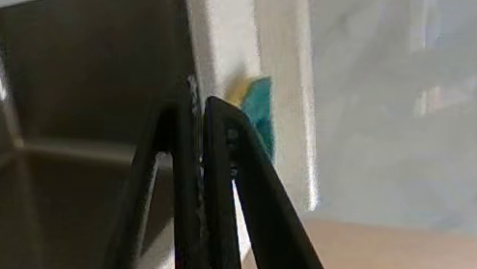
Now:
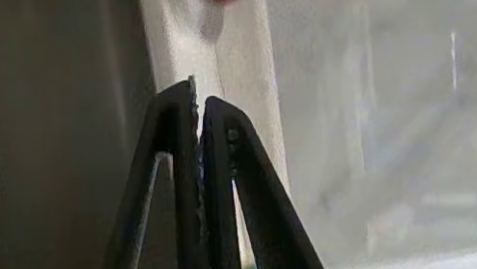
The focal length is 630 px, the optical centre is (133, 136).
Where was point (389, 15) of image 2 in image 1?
out of view
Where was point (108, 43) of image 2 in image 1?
out of view
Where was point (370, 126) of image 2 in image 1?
out of view
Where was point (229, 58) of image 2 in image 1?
out of view
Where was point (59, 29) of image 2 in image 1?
out of view
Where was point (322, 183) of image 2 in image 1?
out of view
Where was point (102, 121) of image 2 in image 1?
out of view
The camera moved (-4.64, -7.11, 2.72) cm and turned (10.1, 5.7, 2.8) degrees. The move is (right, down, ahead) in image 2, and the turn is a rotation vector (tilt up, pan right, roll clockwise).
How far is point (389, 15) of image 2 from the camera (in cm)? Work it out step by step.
Match in image 1: out of view, so can't triangulate
Depth by eye ≈ 51.1 cm
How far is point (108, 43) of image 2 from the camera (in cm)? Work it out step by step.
Match in image 1: out of view, so can't triangulate
Depth by eye ≈ 47.4 cm
